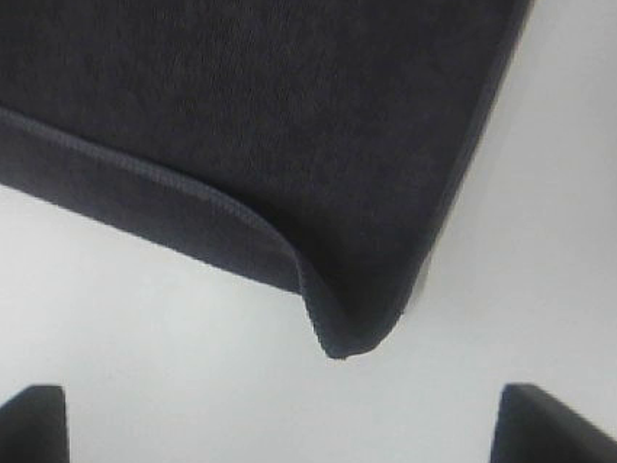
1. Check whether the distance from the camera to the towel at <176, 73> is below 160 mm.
No.
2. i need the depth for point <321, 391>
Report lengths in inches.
Estimated at 13.5 in.
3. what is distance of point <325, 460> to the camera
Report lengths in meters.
Somewhere near 0.348 m.
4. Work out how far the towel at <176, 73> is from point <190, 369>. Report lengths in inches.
It's about 5.5 in.
